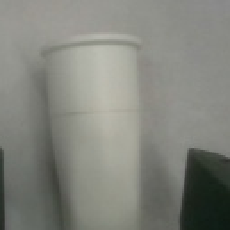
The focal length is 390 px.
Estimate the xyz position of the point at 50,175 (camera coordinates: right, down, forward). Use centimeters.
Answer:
(-2.1, 2.0, 12.3)

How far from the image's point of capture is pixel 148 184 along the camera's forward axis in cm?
12.6

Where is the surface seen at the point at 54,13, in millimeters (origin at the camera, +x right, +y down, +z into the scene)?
(-19, -32, 123)

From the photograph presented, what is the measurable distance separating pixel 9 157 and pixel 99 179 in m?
0.03

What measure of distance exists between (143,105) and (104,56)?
0.03 meters

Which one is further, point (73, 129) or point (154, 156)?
point (154, 156)

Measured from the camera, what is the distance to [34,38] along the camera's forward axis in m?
0.12

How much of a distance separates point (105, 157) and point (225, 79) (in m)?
0.05

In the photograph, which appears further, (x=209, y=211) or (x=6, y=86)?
(x=6, y=86)

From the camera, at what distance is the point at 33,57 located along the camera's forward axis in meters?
0.12

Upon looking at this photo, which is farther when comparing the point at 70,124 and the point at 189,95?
the point at 189,95

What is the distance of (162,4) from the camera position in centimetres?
13.0

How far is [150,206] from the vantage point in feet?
0.41

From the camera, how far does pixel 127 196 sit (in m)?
0.09

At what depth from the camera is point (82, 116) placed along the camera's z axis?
102mm

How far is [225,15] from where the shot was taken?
13.3cm

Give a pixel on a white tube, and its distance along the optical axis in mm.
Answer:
(97, 195), 90 mm

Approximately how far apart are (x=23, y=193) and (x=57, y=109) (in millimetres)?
34
